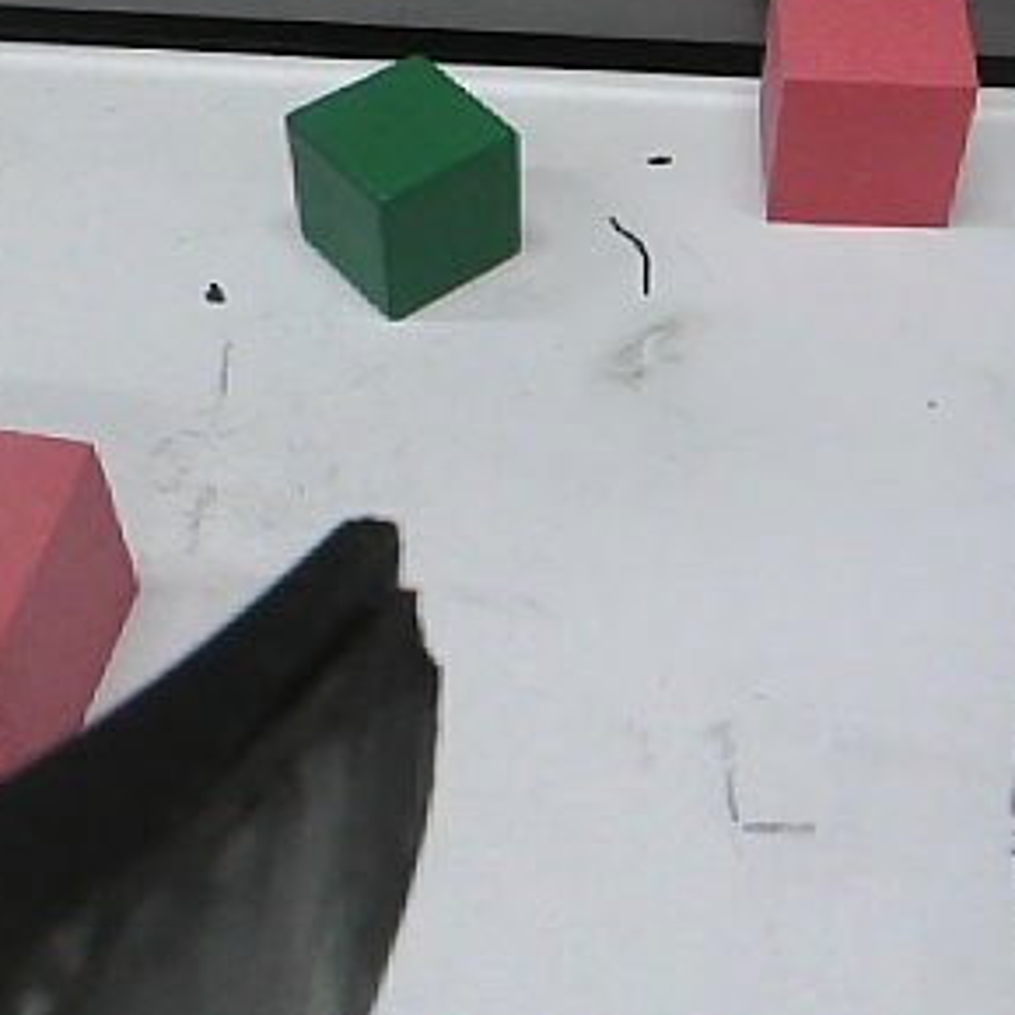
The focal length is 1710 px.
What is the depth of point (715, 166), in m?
0.563
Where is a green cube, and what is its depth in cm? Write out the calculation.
Position in the image: (400, 183)
Edges: (358, 82), (460, 286)
Size in pixels = √((460 - 358)² + (286 - 82)²) = 228 px
Real size ≈ 6.6 cm
Depth = focal length · real size / size in pixels = 1710 · 6.6 / 228 = 49.5 cm
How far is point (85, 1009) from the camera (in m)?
0.068
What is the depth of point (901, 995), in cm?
37.7
